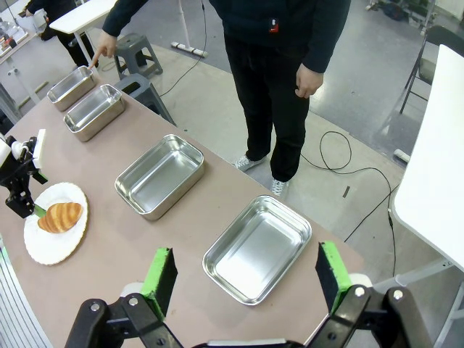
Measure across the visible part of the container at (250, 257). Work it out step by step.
Real size ≈ 13.1 cm
Opposite edges: (230, 225), (285, 272)
Size in the image = √((285 − 230)² + (272 − 225)²) = 72 px
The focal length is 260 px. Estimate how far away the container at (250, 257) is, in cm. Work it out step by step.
Depth = focal length × real size / size in the image = 260 × 13.1 / 72 = 47.3 cm
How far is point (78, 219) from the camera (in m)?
0.533
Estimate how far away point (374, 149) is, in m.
1.652
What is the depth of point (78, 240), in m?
0.507
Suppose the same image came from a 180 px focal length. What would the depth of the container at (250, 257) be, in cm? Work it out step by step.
Depth = focal length × real size / size in the image = 180 × 13.1 / 72 = 32.8 cm
